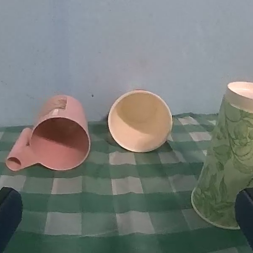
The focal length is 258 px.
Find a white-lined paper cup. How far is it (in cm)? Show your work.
Location: (141, 120)
Edge pixels: (111, 107), (168, 136)
Size in pixels = sqrt((168 - 111)**2 + (136 - 107)**2) = 64 px
Physical size ~ 9.1 cm
Distance = focal length * physical size / size in pixels = 258 * 9.1 / 64 = 36.7 cm
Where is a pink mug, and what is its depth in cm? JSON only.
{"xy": [55, 134], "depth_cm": 37.7}
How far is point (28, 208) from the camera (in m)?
0.244
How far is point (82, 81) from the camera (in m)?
0.424
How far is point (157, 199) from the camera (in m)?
0.272
